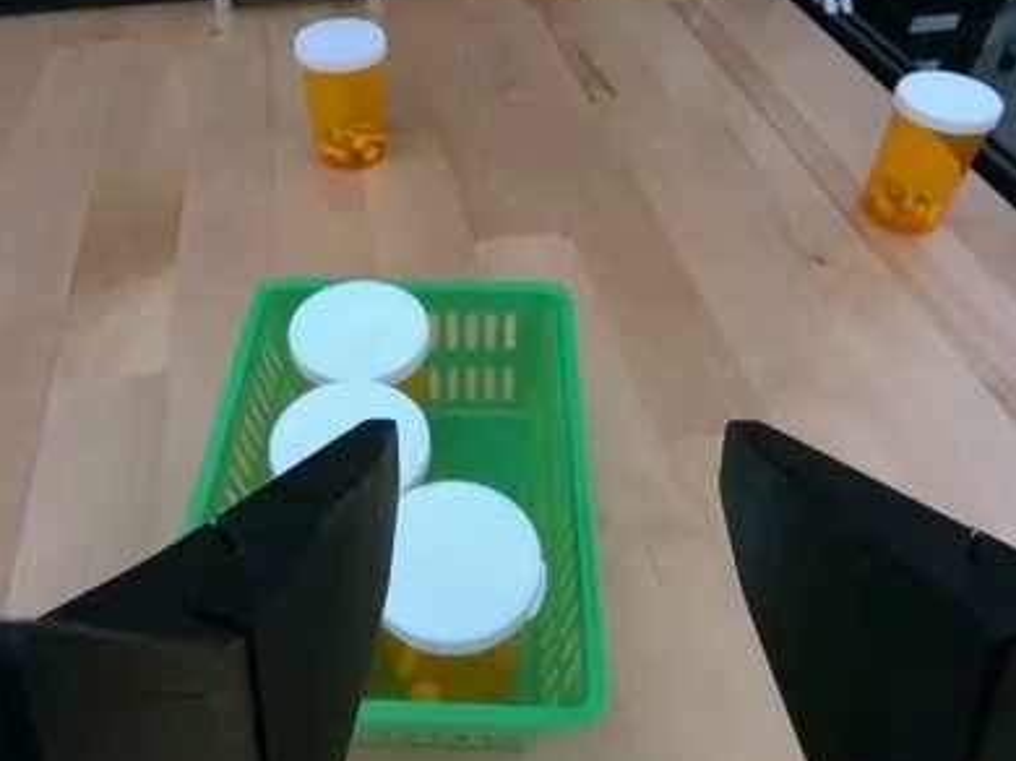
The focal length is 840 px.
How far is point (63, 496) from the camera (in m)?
0.304
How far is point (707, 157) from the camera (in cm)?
46.6
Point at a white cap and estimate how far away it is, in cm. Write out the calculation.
Location: (467, 566)
Opposite edges: (457, 654), (480, 486)
Apparent size = √((480 − 457)² + (654 − 486)²) = 170 px
True size ≈ 4.4 cm
Depth = focal length × true size / apparent size = 840 × 4.4 / 170 = 21.7 cm
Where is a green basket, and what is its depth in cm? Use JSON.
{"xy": [509, 433], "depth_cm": 32.7}
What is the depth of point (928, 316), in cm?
37.5
